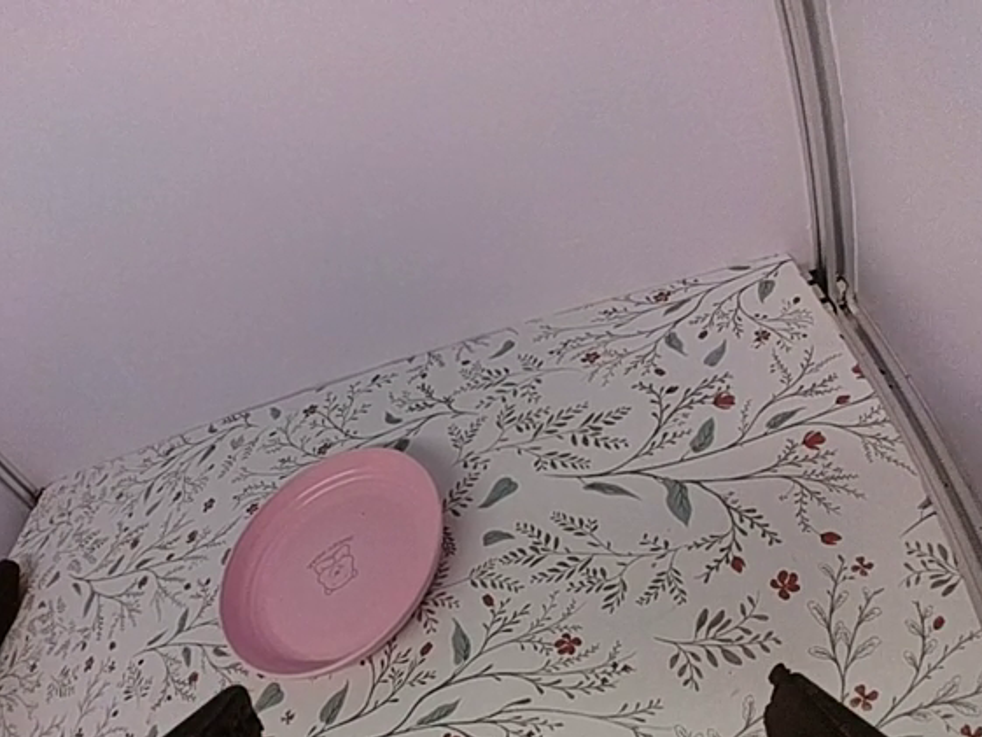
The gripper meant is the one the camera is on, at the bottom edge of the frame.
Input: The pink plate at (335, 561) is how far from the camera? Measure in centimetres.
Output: 42.9
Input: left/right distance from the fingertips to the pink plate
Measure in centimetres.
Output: left 12.9
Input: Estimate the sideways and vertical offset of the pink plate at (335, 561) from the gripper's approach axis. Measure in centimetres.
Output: left 12.9; down 19.3
